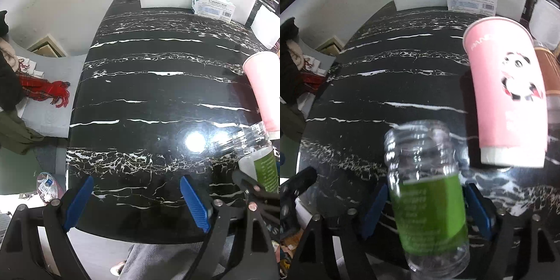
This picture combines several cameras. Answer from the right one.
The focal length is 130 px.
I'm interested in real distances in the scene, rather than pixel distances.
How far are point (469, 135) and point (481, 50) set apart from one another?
9.0cm

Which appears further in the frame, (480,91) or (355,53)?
(355,53)

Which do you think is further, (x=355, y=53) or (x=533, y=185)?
(x=355, y=53)

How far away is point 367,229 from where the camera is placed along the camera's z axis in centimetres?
6.7

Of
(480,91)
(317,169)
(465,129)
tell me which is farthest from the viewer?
(317,169)

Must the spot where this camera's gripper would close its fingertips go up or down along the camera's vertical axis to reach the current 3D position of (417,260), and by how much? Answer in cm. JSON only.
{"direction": "down", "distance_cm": 4.4}

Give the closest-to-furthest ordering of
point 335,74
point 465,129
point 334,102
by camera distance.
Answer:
1. point 465,129
2. point 334,102
3. point 335,74

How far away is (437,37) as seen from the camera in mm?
184

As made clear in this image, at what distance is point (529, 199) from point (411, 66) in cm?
23.7

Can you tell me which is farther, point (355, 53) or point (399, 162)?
point (355, 53)

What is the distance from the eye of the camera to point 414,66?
174 millimetres

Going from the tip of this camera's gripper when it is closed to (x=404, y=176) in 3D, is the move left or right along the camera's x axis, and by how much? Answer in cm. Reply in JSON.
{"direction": "left", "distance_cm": 1.8}

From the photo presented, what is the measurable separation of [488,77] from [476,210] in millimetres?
105

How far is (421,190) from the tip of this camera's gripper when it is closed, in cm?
4.7

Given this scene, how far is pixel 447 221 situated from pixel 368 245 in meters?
0.141

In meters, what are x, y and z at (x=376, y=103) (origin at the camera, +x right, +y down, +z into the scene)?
(-0.060, -0.050, 0.172)

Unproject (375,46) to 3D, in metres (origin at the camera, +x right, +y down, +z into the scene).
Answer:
(-0.094, -0.193, 0.211)

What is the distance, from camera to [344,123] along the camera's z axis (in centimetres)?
17.8

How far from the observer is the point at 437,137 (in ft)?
0.319

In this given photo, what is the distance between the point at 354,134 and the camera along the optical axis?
0.168 m

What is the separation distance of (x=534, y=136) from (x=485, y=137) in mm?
39

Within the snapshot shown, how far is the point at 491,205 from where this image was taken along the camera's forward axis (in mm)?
75

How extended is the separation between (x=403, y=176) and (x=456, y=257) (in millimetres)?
78

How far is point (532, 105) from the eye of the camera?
0.065 m

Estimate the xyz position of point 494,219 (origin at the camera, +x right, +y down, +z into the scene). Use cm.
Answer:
(4.7, 4.9, 6.3)

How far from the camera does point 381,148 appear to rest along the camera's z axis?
0.508 ft

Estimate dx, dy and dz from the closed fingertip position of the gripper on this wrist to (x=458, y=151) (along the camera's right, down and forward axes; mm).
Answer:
(33, -33, 10)
